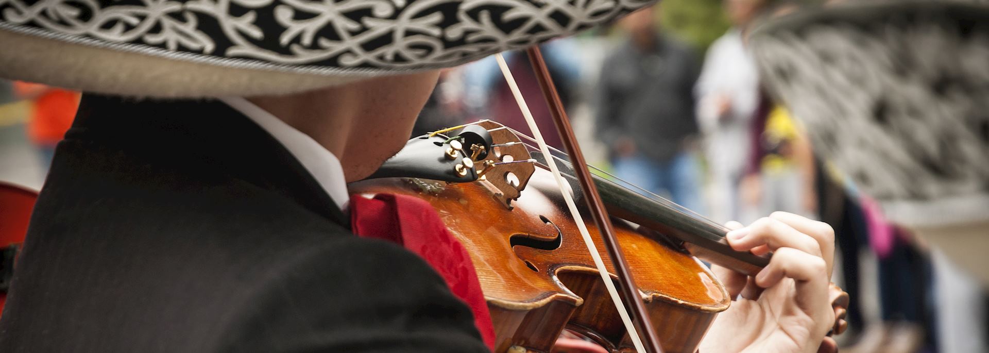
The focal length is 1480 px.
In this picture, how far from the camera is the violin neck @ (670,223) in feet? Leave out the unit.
4.2
